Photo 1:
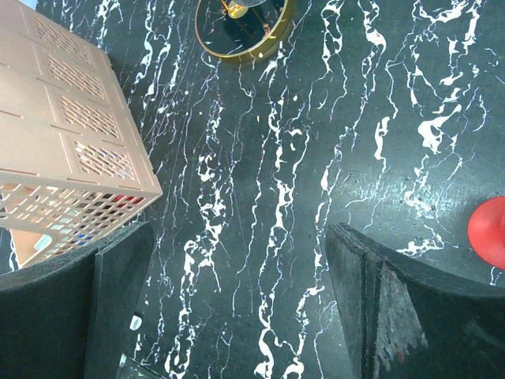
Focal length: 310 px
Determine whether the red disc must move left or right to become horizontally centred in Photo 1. left
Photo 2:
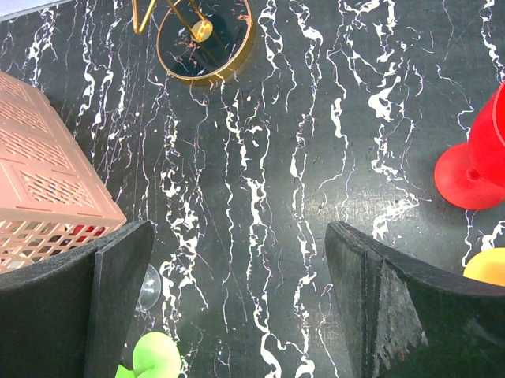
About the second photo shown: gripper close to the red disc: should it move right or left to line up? right
